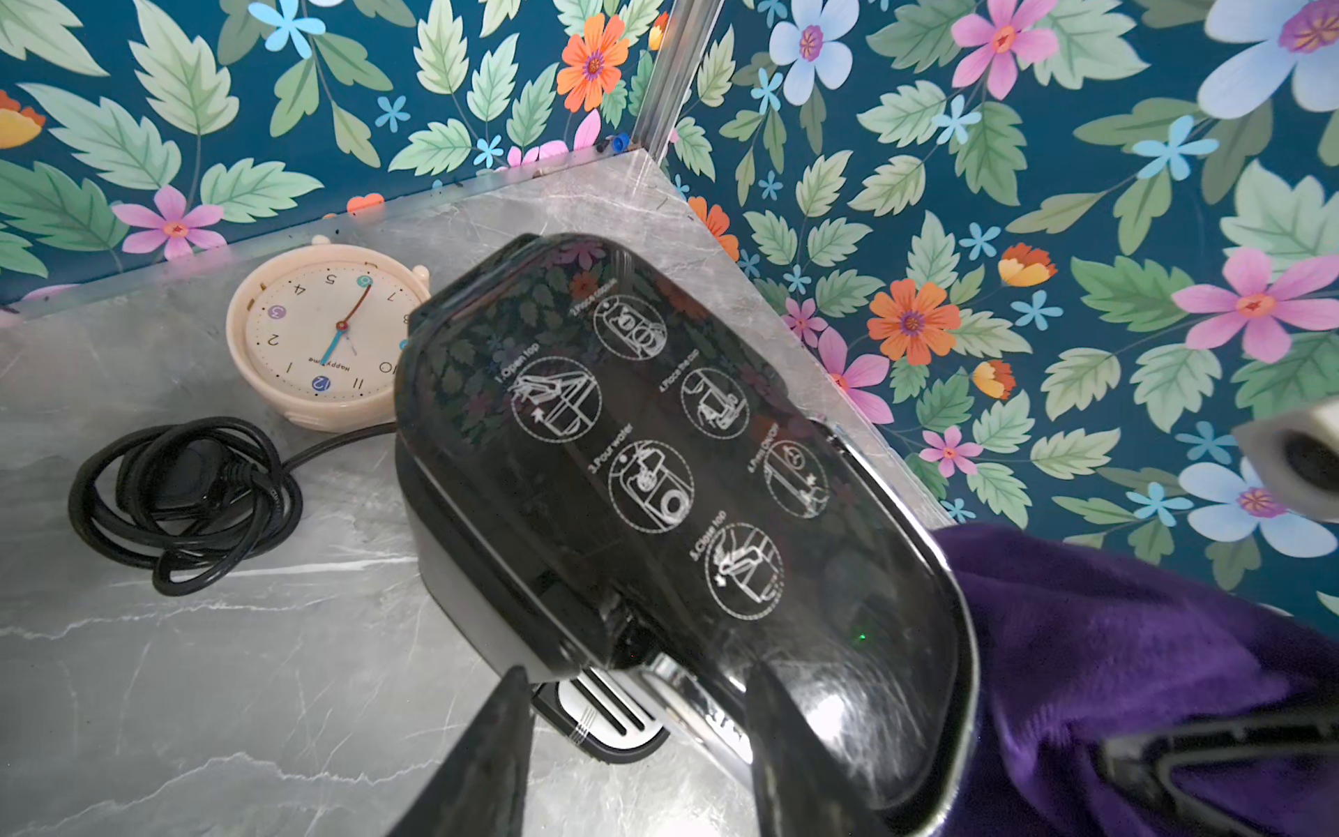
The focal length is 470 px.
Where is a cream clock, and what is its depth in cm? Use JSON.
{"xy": [326, 337], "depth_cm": 31.9}
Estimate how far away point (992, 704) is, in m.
0.132
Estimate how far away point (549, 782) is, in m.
0.287
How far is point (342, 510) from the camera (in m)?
0.308
